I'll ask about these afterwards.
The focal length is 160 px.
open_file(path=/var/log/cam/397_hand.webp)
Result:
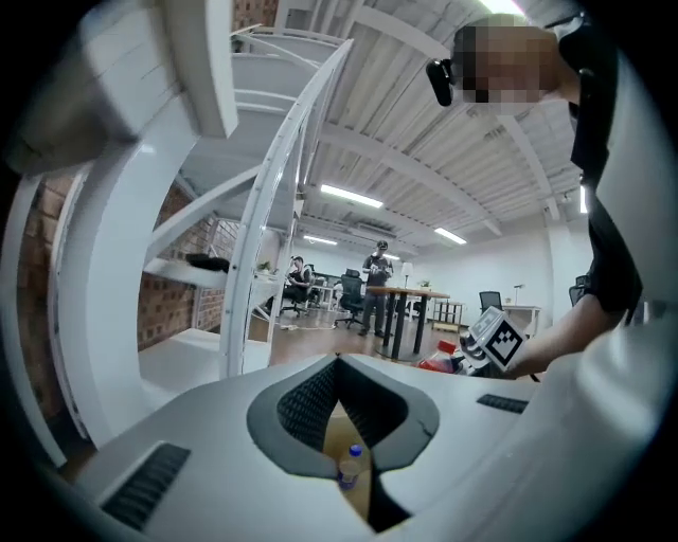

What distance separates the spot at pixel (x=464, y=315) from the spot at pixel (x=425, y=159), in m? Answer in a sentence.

The distance separating the spot at pixel (x=464, y=315) and the spot at pixel (x=425, y=159) is roughly 4.25 metres.

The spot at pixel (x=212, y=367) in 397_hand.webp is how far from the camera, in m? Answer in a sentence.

Measured from the camera, the spot at pixel (x=212, y=367) in 397_hand.webp is 0.53 metres away.

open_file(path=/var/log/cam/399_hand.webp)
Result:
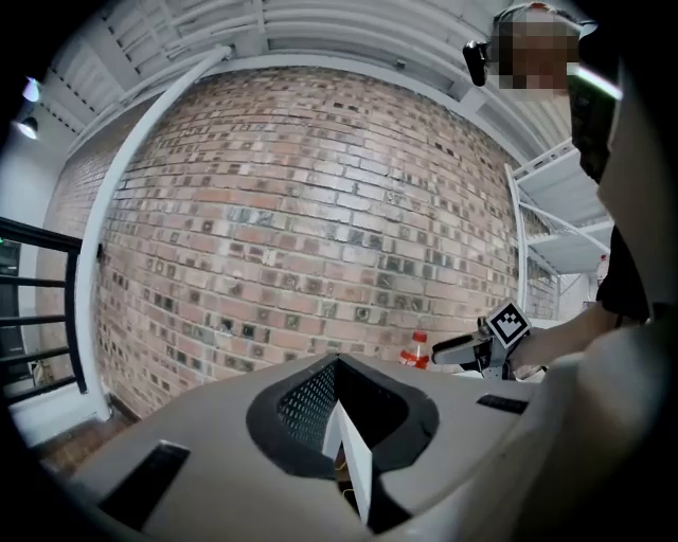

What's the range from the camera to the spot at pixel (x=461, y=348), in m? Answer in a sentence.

From where the picture was taken, the spot at pixel (x=461, y=348) is about 0.23 metres away.

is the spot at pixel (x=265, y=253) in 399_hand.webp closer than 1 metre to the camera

Yes

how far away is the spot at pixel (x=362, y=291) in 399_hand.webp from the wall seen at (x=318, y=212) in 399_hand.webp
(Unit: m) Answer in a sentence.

The wall seen at (x=318, y=212) in 399_hand.webp and the spot at pixel (x=362, y=291) in 399_hand.webp are 0.30 metres apart.

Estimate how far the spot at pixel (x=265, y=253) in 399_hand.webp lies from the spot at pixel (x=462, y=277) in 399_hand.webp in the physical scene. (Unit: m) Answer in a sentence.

The segment joining the spot at pixel (x=462, y=277) in 399_hand.webp and the spot at pixel (x=265, y=253) in 399_hand.webp has a length of 0.76 metres.

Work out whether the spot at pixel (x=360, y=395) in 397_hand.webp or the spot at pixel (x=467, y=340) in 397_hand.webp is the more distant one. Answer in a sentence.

Comparing how far the spot at pixel (x=360, y=395) in 397_hand.webp and the spot at pixel (x=467, y=340) in 397_hand.webp are from the camera, the farther is the spot at pixel (x=467, y=340) in 397_hand.webp.

